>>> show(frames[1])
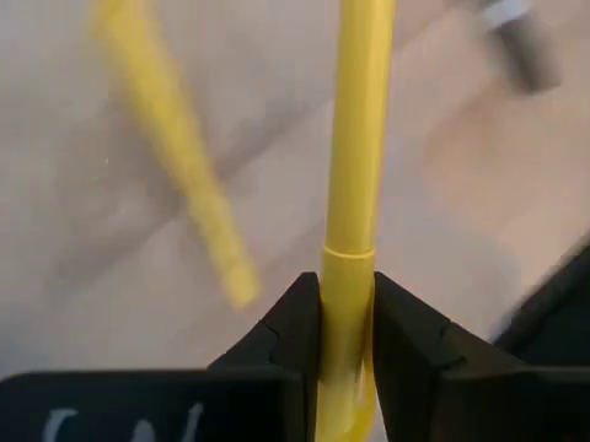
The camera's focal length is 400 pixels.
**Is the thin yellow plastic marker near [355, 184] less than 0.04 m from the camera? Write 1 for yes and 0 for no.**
0

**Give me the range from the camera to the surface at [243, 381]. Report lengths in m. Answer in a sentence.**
I'd estimate 0.035 m.

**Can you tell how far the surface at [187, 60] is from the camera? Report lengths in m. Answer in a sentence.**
It's about 0.165 m away.

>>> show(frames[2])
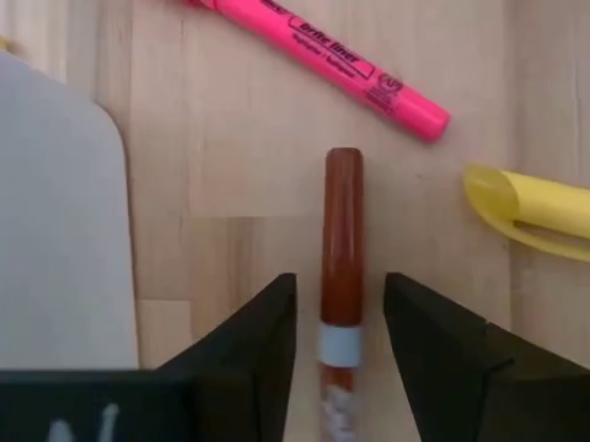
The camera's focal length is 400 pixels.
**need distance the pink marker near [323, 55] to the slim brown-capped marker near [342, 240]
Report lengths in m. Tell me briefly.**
roughly 0.048 m

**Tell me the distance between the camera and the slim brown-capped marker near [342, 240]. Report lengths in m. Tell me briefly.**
Approximately 0.099 m.

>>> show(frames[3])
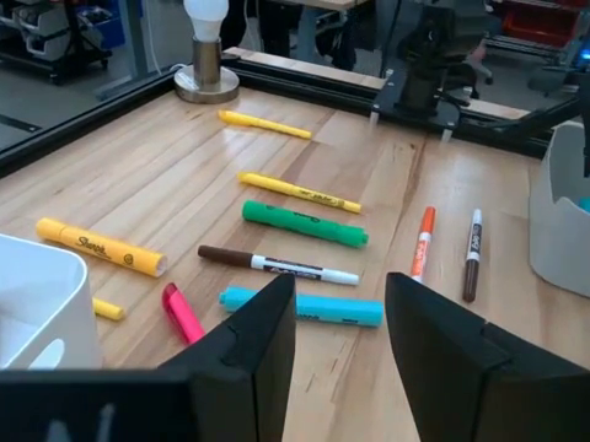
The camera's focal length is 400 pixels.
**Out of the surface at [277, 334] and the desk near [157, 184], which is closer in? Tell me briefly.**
the surface at [277, 334]

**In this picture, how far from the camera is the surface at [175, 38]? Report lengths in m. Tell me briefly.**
Roughly 3.077 m from the viewpoint.

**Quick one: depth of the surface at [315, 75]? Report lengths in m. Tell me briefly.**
0.690 m, roughly.

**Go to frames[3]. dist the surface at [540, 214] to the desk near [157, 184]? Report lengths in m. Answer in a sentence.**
I get 0.388 m.

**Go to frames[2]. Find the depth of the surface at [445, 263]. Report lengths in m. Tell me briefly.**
Close to 0.102 m.

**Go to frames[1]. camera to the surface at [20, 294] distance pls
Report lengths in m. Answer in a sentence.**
That's 0.170 m.

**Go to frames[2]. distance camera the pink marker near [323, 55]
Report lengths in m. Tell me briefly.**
Maybe 0.104 m.

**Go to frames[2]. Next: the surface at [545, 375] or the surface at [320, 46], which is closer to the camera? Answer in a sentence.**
The nearer one is the surface at [545, 375].

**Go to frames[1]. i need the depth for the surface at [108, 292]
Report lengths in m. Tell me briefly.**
Roughly 0.179 m from the viewpoint.

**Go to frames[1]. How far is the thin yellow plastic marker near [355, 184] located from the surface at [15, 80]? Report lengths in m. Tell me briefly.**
Close to 0.139 m.

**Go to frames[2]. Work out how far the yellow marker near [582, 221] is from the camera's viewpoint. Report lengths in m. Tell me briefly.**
Depth: 0.092 m.

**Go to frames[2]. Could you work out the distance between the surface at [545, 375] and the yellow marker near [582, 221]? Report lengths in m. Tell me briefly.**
Just about 0.054 m.

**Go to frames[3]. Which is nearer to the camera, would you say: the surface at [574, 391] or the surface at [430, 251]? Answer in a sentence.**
Pretty sure it's the surface at [574, 391].

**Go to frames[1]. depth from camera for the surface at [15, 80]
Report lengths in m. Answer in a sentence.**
It's 0.148 m away.

